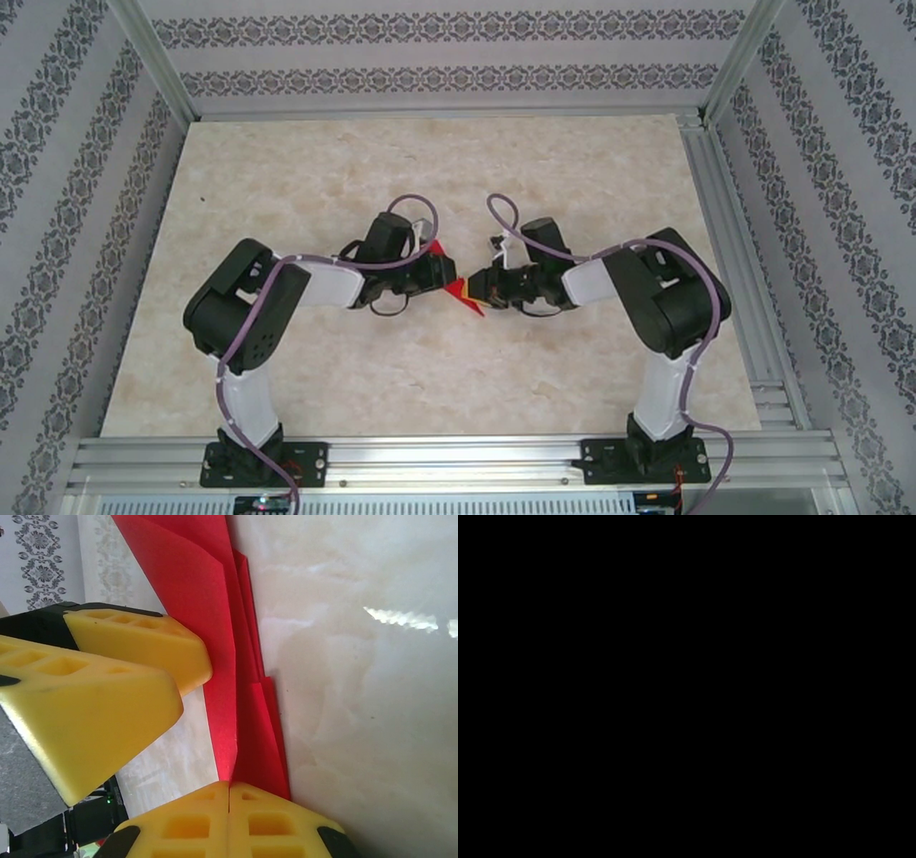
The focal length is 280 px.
In camera coordinates, the red paper plane near (208, 609) has a depth of 3.7 inches.
In the plane normal to the approach direction, the tool must move to align with the red paper plane near (208, 609) by 0.3 inches left and 2.2 inches up.
